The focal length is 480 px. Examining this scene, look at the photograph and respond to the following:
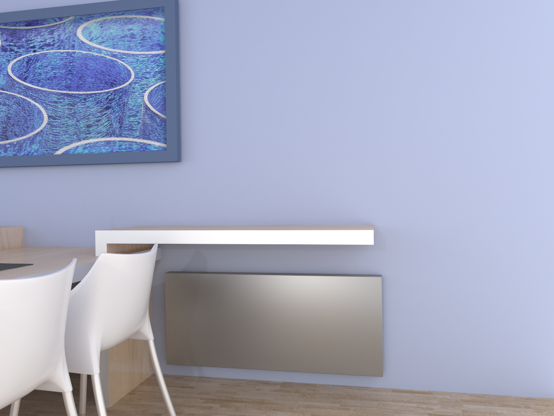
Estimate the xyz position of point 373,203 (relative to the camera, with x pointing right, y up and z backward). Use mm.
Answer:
(495, 24, -2471)

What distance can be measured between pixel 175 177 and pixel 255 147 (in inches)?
19.4

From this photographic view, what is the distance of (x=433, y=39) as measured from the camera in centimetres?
240

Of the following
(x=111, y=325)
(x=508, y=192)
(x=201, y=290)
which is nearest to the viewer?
(x=111, y=325)

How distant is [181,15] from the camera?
8.74 feet

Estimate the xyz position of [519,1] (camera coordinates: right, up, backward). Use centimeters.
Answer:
(117, 100, -232)

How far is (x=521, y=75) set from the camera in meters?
2.32

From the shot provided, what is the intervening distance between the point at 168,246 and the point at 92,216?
50 cm

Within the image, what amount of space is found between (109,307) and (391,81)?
1710 millimetres

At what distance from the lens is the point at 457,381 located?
94.5 inches

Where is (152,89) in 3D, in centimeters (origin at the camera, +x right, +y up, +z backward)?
(-68, 65, -263)

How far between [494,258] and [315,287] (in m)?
0.90

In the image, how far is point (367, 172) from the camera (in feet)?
8.12

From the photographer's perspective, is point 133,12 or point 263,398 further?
point 133,12

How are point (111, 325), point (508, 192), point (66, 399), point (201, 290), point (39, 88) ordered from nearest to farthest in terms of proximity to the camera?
point (66, 399)
point (111, 325)
point (508, 192)
point (201, 290)
point (39, 88)

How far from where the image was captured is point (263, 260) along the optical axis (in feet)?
8.50

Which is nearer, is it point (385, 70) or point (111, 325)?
point (111, 325)

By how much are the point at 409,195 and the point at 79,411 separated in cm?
189

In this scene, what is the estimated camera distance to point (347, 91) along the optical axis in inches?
98.0

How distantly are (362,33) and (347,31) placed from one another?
82 mm

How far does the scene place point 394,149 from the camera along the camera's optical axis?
8.02 feet

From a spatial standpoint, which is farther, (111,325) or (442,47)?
(442,47)

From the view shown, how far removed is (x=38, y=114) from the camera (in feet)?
9.11
